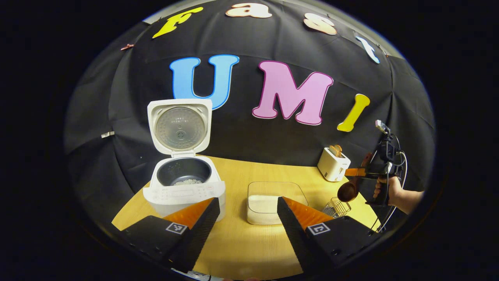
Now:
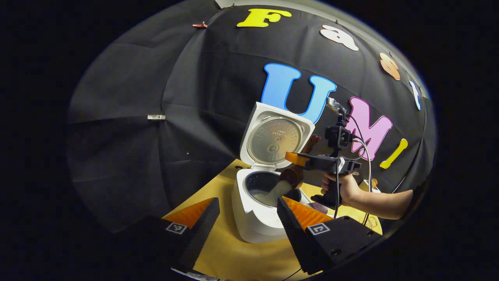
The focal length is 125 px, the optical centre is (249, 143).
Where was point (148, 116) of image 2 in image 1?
[101, 135]
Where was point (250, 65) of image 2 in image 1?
[161, 68]
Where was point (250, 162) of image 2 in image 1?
[168, 153]
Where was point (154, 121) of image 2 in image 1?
[108, 138]
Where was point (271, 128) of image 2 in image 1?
[168, 118]
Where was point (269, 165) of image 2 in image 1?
[186, 151]
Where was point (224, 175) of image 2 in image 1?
hidden
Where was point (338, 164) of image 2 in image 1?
moved
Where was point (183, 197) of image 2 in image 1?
hidden
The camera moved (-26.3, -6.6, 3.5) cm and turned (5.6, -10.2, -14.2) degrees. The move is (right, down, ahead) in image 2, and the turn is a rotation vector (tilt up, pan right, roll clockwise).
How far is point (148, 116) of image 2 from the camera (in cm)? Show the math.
Same point in image 1: (101, 135)
Lens distortion: too large to triangulate
Estimated depth ~ 42.8 cm
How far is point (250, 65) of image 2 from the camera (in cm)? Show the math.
Same point in image 1: (161, 68)
Lens distortion: too large to triangulate
Estimated depth ~ 47.6 cm
